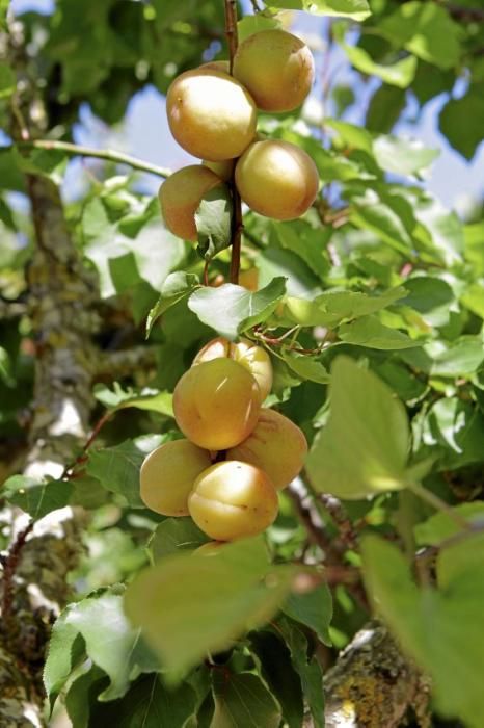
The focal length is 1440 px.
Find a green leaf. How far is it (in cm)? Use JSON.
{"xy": [206, 600], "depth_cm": 50.2}
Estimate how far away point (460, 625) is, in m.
0.502
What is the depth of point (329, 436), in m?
0.534
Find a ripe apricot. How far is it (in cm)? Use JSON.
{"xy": [211, 114], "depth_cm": 68.9}
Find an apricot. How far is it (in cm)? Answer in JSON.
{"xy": [233, 500], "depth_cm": 63.1}
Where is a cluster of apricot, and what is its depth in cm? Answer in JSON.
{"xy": [234, 131], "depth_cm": 69.3}
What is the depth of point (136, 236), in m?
1.023
